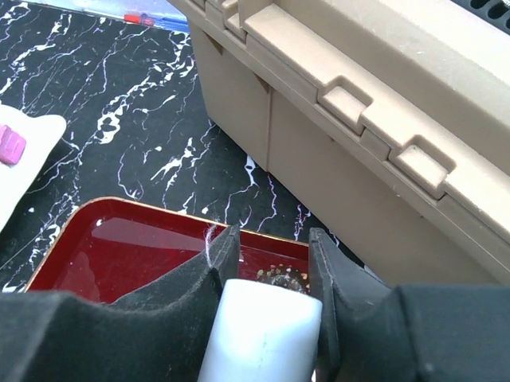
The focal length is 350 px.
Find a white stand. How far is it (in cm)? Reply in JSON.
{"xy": [263, 342], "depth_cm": 8.4}
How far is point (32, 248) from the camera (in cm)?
29.5
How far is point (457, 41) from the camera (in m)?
0.14
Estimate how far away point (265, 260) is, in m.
0.31
